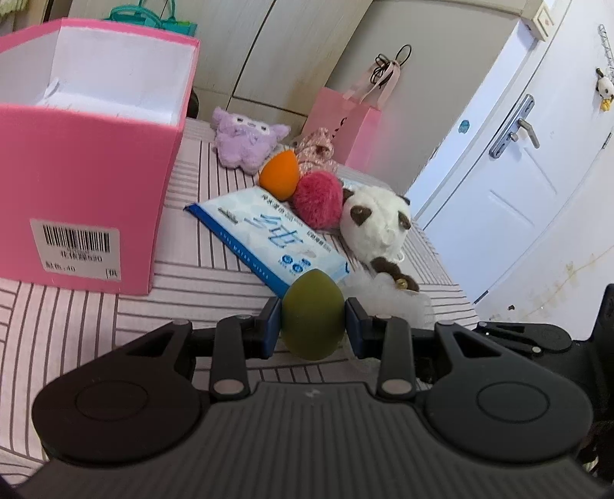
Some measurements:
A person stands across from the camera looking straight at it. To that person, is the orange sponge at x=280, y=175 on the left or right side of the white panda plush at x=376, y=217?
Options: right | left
right
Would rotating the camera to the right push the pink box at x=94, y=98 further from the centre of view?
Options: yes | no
yes
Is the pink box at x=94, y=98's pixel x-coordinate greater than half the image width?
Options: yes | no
no
